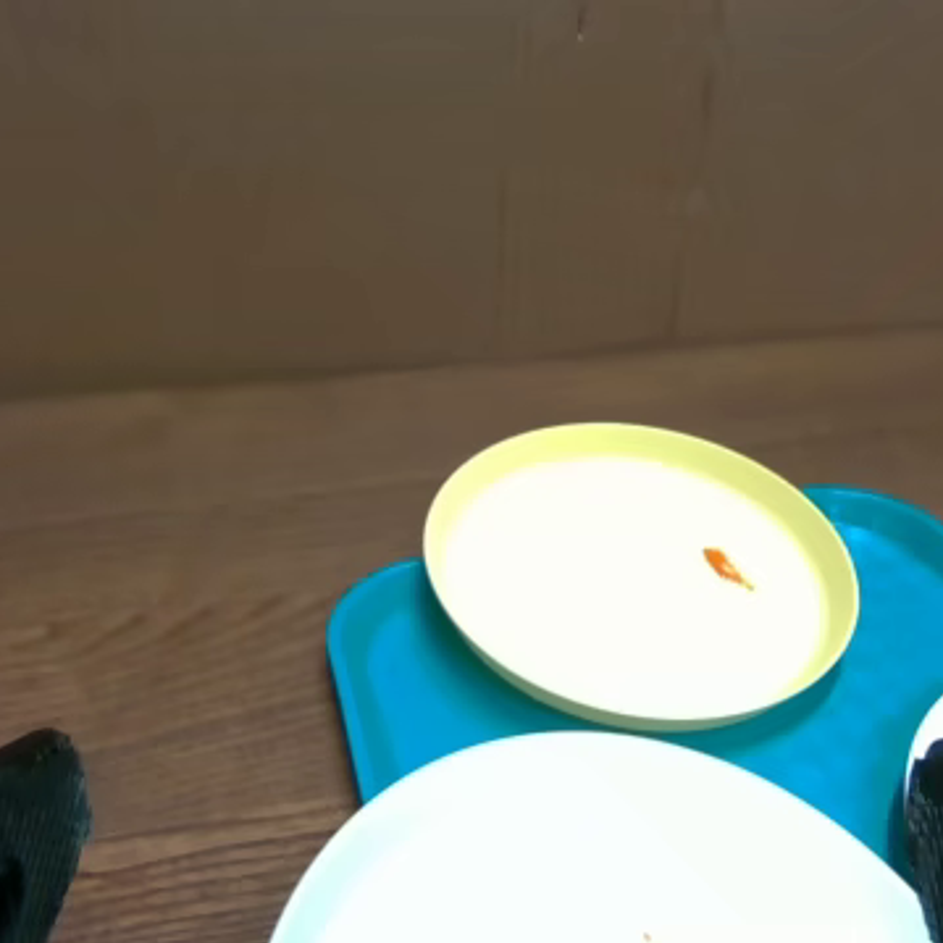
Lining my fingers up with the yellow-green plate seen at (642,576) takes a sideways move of 6.6 cm to the right.
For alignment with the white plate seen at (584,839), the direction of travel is right.
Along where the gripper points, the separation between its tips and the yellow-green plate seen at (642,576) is 25.6 cm.
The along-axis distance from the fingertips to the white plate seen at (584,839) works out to 11.4 cm.
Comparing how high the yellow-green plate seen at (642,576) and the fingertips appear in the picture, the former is higher.
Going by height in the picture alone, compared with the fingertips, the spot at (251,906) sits lower.
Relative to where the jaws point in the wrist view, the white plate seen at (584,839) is 14.2 cm down.
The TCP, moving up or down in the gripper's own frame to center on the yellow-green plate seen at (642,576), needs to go 13.9 cm down.
